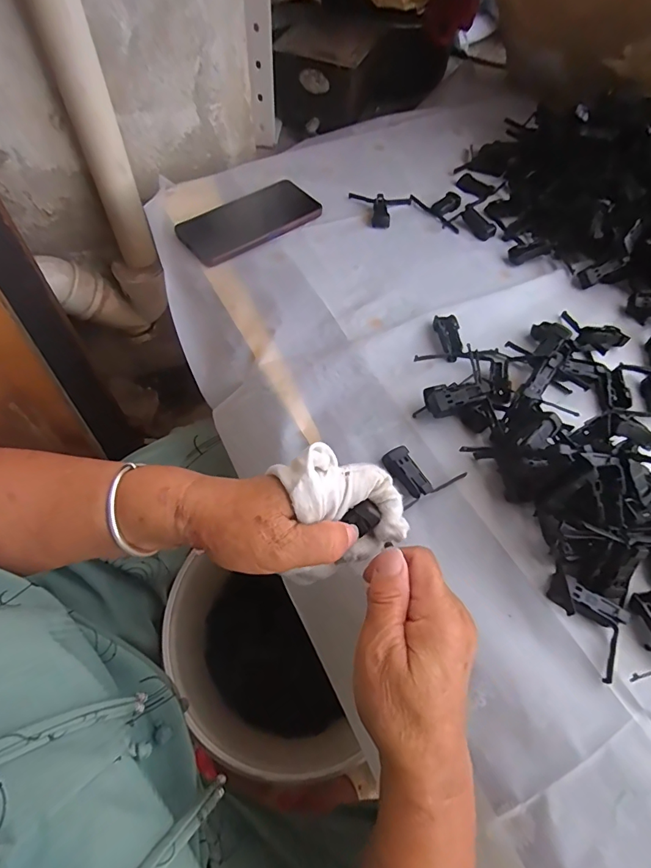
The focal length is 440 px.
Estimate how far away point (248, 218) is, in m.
0.522
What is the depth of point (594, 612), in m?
0.298
